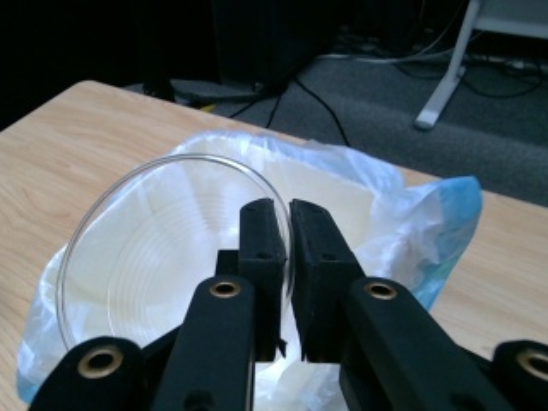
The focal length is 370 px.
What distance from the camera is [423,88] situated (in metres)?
1.68

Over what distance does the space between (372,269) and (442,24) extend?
6.208 ft

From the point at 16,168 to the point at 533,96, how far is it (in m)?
1.83

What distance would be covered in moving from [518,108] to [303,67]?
0.93m

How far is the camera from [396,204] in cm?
19.2

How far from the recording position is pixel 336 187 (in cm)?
23.0

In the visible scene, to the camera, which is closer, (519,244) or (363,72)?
(519,244)

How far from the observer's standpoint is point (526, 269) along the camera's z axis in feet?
1.11

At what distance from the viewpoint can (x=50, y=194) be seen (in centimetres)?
44.4

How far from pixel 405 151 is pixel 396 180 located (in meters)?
1.30

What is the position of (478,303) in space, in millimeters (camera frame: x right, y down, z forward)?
(170, 82, 320)

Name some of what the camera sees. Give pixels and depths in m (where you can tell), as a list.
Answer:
- bag (416,213): 0.189 m
- clear round dish (161,249)

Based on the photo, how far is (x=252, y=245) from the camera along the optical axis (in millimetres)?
83

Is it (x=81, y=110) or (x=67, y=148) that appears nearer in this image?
(x=67, y=148)

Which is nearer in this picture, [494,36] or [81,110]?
[81,110]

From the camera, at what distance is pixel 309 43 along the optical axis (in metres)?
1.76

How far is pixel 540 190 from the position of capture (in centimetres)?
124.6

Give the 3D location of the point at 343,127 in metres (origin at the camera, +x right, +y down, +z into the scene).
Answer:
(0.278, -0.316, 1.530)
